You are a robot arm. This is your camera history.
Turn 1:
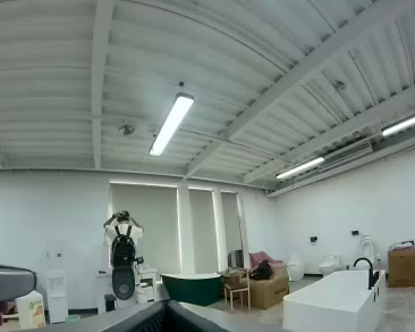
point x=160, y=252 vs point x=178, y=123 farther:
point x=160, y=252
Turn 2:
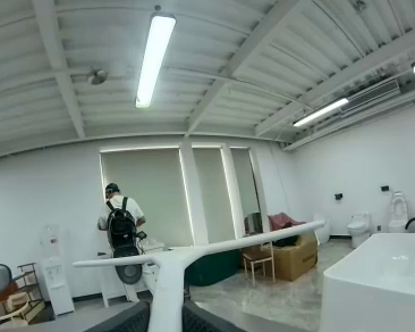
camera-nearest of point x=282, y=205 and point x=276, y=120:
point x=276, y=120
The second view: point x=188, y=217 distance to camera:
11.3 feet
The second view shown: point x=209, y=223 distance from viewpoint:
11.8 feet
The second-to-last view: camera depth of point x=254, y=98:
8.3 feet
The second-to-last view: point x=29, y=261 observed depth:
5.6 feet
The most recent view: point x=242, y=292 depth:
6.8 feet
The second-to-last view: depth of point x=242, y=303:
8.8 feet
